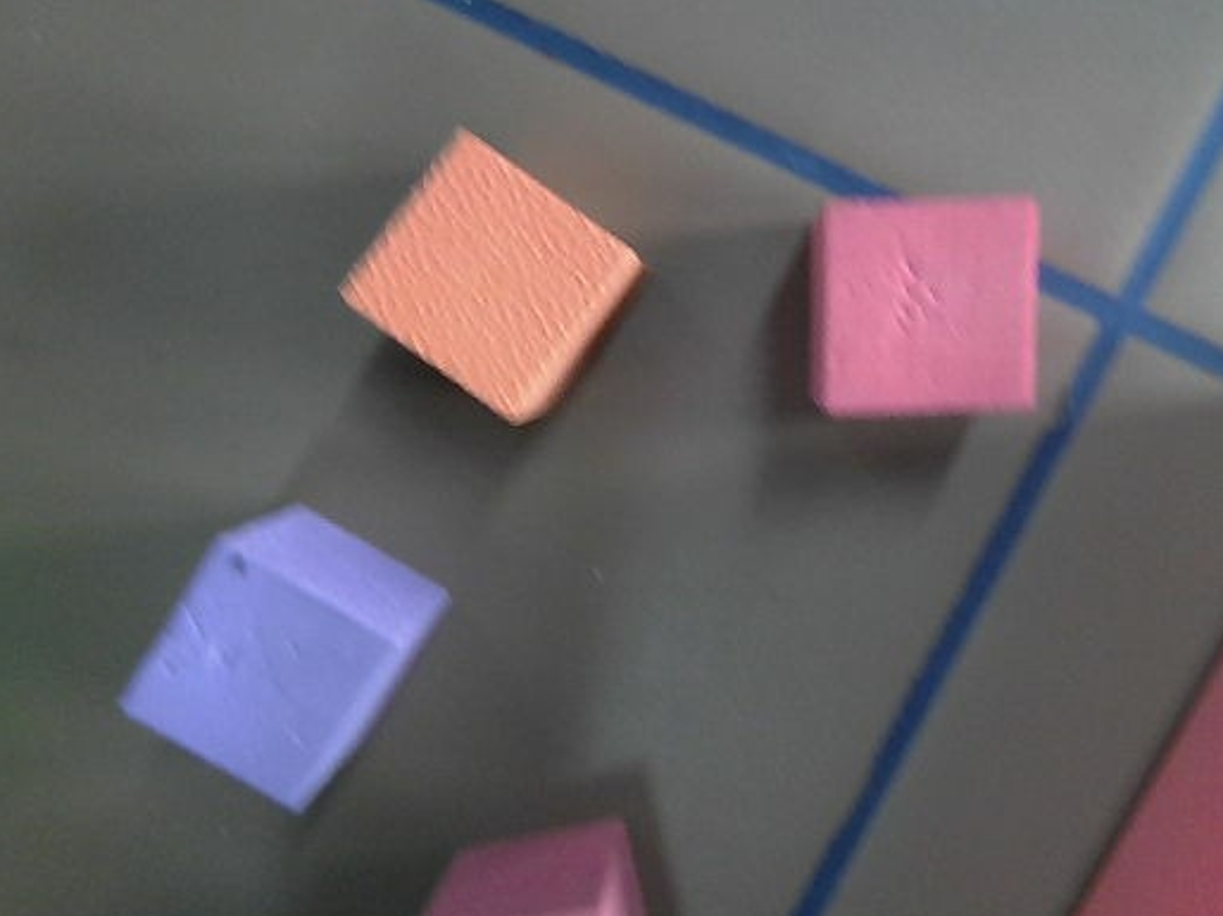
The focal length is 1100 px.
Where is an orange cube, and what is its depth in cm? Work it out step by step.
Pixel: (486, 277)
Endpoints: (433, 364), (555, 196)
Size in the image = √((555 - 433)² + (364 - 196)²) = 208 px
Actual size ≈ 5.8 cm
Depth = focal length × actual size / size in the image = 1100 × 5.8 / 208 = 30.7 cm
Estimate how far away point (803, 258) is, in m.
0.37
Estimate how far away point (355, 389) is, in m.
0.37
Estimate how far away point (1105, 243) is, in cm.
36.8
